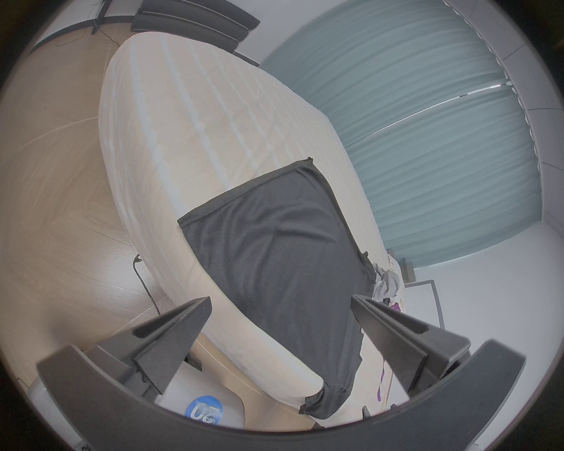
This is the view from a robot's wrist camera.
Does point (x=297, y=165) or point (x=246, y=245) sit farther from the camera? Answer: point (x=297, y=165)
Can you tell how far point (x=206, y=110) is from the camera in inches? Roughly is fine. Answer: 8 inches
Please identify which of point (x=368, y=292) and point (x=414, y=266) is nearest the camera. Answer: point (x=368, y=292)
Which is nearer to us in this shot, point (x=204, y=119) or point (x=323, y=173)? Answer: point (x=204, y=119)
